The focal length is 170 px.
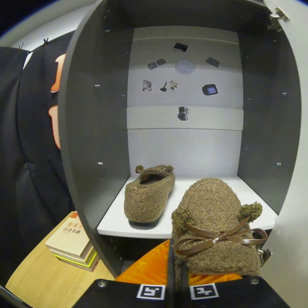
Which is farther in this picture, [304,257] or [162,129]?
[162,129]

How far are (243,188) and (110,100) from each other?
1.276ft

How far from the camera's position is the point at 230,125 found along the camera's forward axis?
1.429 ft

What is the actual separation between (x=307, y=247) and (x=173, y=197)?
0.279m

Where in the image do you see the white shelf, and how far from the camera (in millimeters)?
(113, 221), 258 millimeters

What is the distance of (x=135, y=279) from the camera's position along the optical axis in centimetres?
7.2

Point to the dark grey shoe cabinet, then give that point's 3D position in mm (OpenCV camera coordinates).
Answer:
[92,134], at (-101, -38, 262)

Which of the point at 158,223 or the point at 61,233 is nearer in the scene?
the point at 158,223

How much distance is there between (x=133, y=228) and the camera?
0.779 feet

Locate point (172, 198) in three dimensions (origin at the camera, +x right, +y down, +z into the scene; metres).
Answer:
(0.036, 0.105, 0.330)

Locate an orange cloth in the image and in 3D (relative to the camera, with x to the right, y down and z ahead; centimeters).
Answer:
(148,269), at (-0.7, 8.5, 8.3)

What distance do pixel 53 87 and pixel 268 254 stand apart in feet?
3.587

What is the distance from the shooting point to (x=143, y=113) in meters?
0.457

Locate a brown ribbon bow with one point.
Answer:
[221,238]

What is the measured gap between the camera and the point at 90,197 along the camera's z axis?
9.55 inches

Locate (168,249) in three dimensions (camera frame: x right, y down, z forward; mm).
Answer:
(9, 86, 111)

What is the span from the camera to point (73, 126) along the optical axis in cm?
20.5

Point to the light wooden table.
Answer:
[44,284]

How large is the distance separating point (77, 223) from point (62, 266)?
204mm

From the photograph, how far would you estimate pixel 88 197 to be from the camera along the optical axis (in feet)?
0.775

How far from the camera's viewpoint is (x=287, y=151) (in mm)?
213

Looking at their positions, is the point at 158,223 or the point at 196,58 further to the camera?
the point at 196,58
